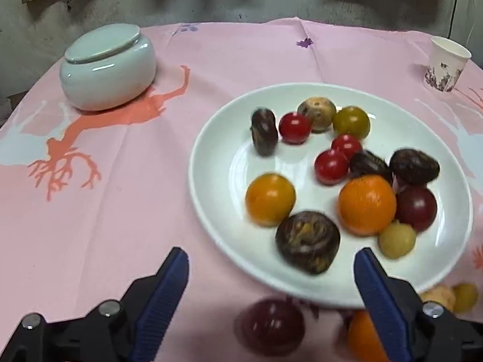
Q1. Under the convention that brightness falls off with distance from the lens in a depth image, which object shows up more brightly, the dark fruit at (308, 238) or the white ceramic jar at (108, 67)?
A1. the dark fruit

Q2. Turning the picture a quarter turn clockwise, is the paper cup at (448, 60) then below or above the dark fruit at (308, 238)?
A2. below

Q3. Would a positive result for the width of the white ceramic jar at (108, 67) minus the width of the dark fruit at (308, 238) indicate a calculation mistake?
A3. no

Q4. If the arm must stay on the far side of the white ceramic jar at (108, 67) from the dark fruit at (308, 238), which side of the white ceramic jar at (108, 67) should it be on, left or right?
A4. left

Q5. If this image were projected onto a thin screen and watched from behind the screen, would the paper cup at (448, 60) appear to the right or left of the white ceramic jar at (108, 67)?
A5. left

